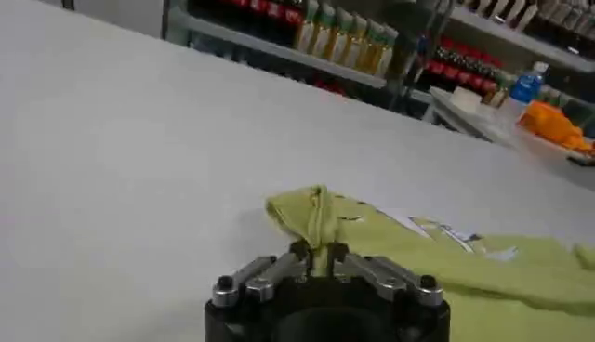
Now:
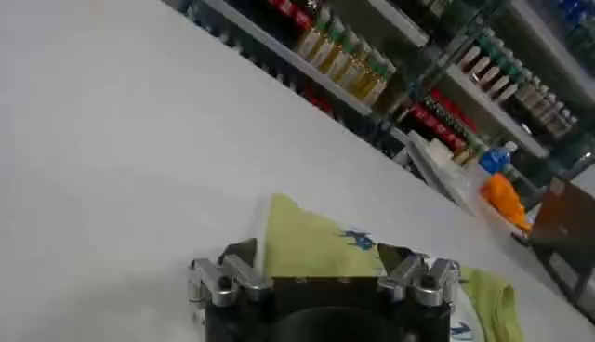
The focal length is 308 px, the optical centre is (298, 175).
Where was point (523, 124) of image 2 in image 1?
[559, 43]
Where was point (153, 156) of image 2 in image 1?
[162, 149]
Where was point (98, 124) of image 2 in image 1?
[114, 136]
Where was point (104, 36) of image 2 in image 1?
[109, 74]
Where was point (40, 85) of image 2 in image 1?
[66, 118]
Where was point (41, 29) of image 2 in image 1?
[61, 81]
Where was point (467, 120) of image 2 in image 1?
[490, 59]
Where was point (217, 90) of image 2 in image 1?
[212, 92]
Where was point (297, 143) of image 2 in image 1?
[295, 118]
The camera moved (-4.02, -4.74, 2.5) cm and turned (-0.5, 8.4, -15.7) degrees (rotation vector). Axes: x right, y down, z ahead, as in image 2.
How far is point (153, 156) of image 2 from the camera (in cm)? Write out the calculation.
Match in image 1: (162, 149)
Lens distortion: small
With the camera's turn undone = (162, 149) rotated by (0.5, -8.4, 15.7) degrees = (118, 99)
Parallax in y = 99 - 156 = -57 px
Pixels from centre = 99 - 175 = -76 px
Depth = (focal length · move down - pixels from centre · move ahead) / parallax = (308 · (-4.74) - (-76) · 2.5) / (-57) = (-1459.92 - (-190)) / (-57) = -1269.92 / (-57) = 22.3 cm
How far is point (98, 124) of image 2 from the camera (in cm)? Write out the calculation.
Match in image 1: (114, 136)
Lens distortion: small
With the camera's turn undone = (114, 136) rotated by (0.5, -8.4, 15.7) degrees = (67, 69)
Parallax in y = 69 - 124 = -55 px
Pixels from centre = 69 - 175 = -106 px
Depth = (focal length · move down - pixels from centre · move ahead) / parallax = (308 · (-4.74) - (-106) · 2.5) / (-55) = (-1459.92 - (-265)) / (-55) = -1194.92 / (-55) = 21.7 cm
